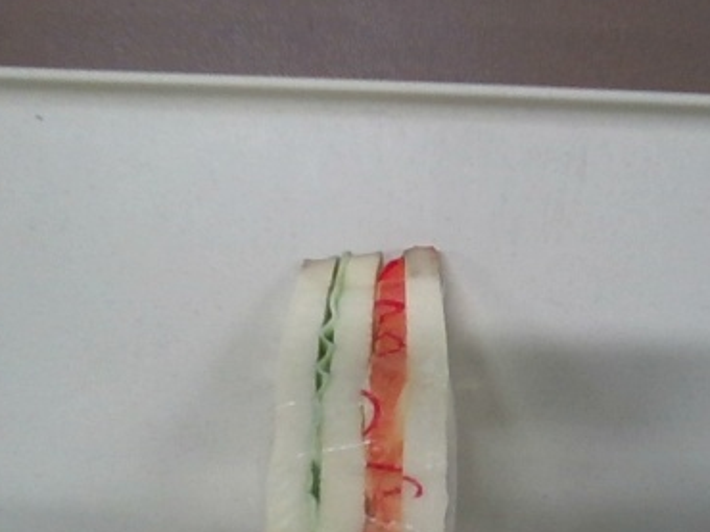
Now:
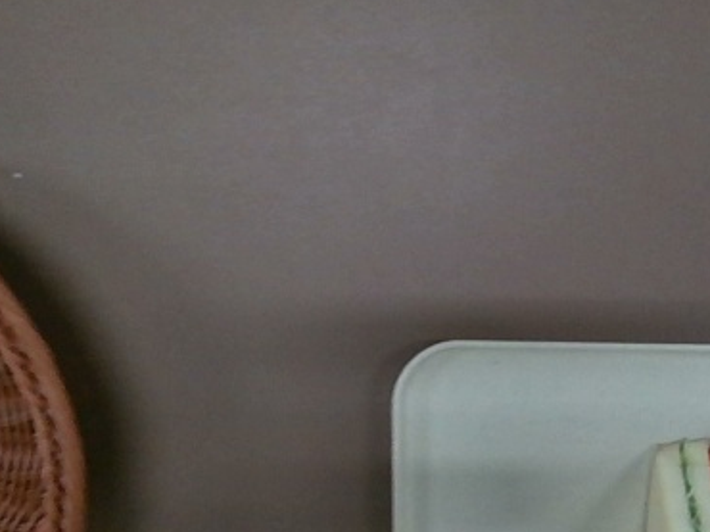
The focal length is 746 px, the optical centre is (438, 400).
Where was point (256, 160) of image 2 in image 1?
out of view
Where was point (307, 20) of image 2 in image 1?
out of view
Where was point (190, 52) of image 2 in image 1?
out of view
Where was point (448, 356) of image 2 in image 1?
out of view
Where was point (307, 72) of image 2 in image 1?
out of view
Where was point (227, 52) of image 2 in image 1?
out of view
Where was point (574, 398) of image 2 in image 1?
[168, 181]
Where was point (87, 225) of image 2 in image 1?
out of view
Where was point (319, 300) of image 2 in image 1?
out of view
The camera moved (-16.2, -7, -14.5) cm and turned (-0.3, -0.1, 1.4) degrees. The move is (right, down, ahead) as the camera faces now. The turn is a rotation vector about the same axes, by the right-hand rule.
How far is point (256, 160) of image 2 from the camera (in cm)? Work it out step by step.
In image 1: out of view, so can't triangulate
Estimated depth ≈ 36.2 cm
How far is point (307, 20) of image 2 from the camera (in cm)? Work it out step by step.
In image 1: out of view, so can't triangulate
Estimated depth ≈ 34.7 cm
